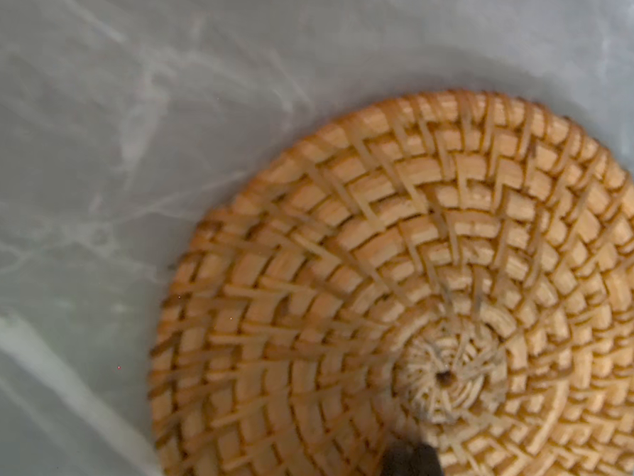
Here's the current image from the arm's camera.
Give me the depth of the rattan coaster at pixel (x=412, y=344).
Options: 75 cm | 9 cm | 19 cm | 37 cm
9 cm
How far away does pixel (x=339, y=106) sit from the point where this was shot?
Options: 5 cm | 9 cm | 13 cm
9 cm
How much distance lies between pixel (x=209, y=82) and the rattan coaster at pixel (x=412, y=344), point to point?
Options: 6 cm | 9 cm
6 cm
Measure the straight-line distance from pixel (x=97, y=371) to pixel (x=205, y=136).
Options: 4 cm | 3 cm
4 cm
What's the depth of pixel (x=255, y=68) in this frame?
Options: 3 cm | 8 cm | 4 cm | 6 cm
8 cm
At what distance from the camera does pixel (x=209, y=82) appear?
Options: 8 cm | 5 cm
8 cm
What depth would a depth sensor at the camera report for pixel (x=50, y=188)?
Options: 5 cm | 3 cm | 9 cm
9 cm
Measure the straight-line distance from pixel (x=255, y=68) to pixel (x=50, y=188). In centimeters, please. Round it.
4 cm
